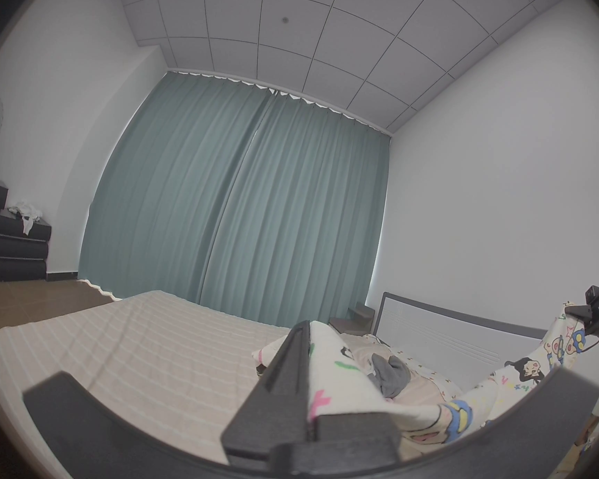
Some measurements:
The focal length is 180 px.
Where along the depth axis is the surface at (x=366, y=194), counting from the camera? 1.97 m
Please report the distance between the lens and the surface at (x=417, y=294). 1.19 m
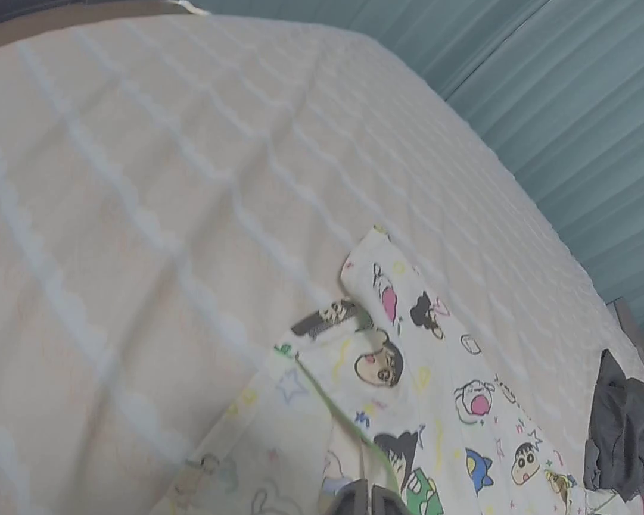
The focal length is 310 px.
Where along the depth axis is the surface at (x=308, y=413), counting from the camera? 0.19 m
Please report the distance between the lens and the surface at (x=203, y=219). 0.24 m
